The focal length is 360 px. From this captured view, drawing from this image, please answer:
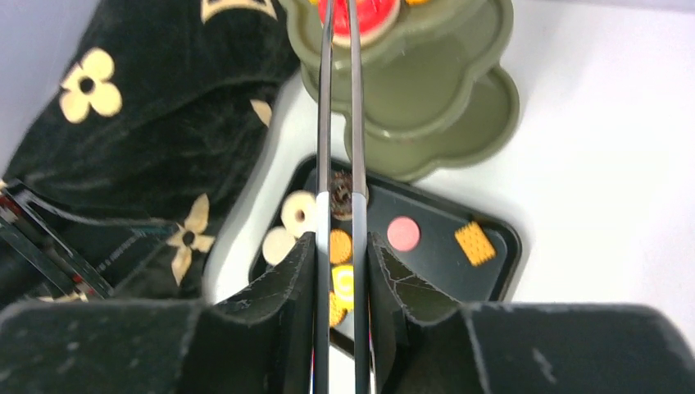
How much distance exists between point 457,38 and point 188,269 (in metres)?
0.502

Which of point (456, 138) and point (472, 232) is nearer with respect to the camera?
point (472, 232)

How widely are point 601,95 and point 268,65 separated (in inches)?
18.34

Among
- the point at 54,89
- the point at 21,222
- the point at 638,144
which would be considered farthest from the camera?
the point at 54,89

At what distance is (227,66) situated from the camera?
51.0cm

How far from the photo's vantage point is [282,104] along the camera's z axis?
2.077 ft

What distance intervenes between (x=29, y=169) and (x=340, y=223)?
17.09 inches

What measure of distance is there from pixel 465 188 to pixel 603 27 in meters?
0.272

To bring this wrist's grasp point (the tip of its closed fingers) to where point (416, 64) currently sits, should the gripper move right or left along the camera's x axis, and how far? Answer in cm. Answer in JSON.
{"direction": "right", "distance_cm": 8.1}

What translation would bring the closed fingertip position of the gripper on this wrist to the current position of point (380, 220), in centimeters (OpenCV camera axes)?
(5.2, 1.5, 36.4)

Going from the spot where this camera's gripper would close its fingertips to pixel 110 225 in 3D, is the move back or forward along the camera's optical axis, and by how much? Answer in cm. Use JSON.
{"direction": "forward", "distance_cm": 16.1}

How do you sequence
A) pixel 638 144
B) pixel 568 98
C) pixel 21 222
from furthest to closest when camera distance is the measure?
pixel 568 98, pixel 638 144, pixel 21 222

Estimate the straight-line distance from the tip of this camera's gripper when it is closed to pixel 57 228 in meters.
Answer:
0.274

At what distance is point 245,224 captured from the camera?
1.983 feet

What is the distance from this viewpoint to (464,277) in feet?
1.487

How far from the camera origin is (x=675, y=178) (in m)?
0.392

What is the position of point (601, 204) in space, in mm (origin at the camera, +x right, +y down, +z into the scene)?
(301, 8, 413)

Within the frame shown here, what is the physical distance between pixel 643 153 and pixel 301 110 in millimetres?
482

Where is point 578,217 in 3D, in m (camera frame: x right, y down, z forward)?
(0.278, 0.023, 0.420)

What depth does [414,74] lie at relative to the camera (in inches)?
15.43

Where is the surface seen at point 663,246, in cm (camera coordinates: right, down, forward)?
(34.6, 5.3, 38.3)

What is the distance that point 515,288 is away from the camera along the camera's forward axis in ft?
1.405

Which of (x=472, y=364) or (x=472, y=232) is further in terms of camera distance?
(x=472, y=232)

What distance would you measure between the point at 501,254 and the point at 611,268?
0.116 m

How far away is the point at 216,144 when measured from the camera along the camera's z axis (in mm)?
532

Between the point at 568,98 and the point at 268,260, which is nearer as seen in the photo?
the point at 568,98

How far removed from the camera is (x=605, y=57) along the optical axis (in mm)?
448
